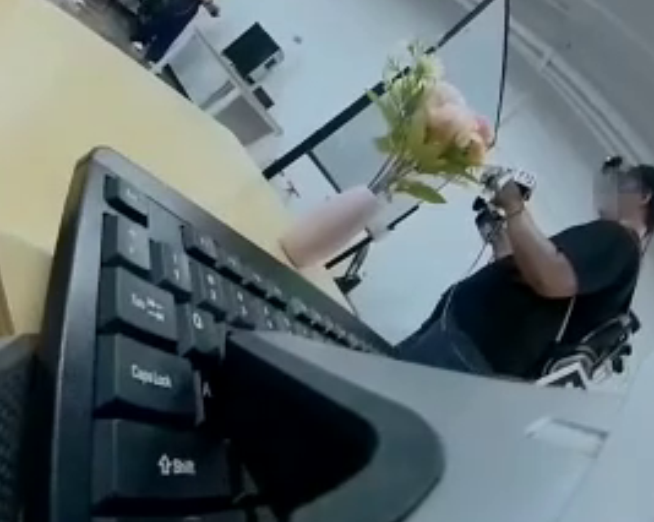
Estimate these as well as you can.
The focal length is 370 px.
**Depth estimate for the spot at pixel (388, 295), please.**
3.467 meters.

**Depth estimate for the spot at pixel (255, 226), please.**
0.443 meters.

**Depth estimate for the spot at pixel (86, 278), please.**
0.082 meters.

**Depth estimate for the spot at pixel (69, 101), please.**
0.186 meters.

